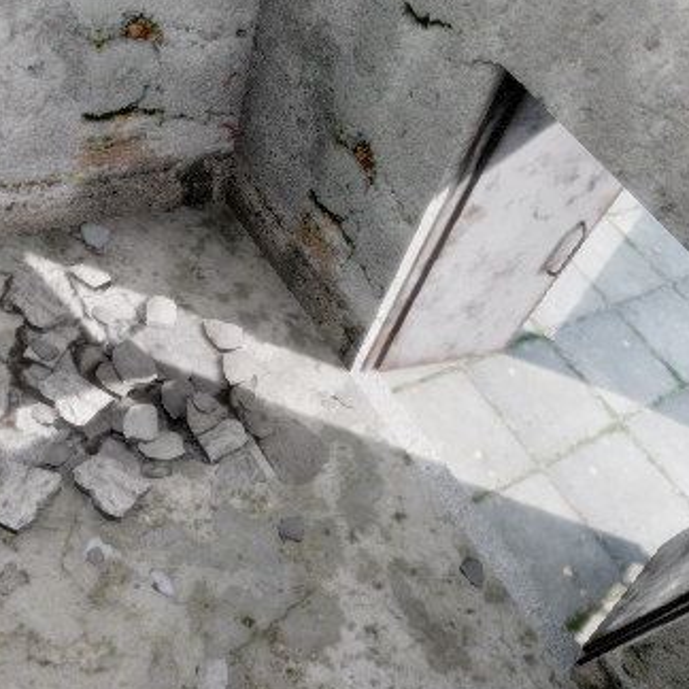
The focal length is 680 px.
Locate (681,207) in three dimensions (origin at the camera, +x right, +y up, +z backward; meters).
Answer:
(1.29, 0.50, -2.70)

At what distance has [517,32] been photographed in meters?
3.14

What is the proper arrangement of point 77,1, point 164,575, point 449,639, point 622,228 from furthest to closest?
point 622,228 > point 77,1 > point 449,639 > point 164,575

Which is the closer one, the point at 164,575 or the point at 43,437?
the point at 164,575

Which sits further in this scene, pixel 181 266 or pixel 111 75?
pixel 181 266

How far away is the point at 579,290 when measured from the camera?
6.46 meters

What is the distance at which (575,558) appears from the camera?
174 inches

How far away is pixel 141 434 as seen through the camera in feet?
12.6

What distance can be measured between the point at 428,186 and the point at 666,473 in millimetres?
3141

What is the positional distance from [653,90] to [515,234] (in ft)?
5.20

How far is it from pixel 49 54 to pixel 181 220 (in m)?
1.46

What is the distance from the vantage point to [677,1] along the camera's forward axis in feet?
8.50

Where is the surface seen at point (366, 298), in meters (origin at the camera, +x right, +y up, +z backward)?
(0.15, 0.25, -4.43)

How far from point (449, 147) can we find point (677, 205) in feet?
4.03

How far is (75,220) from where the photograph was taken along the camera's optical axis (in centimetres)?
491

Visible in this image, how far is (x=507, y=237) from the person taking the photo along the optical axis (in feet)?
13.9

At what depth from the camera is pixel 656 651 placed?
3.19 metres

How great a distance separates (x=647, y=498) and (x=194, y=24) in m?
4.41

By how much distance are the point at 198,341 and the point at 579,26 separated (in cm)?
279

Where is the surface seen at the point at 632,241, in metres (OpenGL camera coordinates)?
(3.00, 1.00, -7.31)

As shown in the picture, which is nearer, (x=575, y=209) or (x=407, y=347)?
(x=575, y=209)

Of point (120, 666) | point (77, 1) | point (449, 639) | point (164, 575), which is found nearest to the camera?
point (120, 666)

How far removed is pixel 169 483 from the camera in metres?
3.82
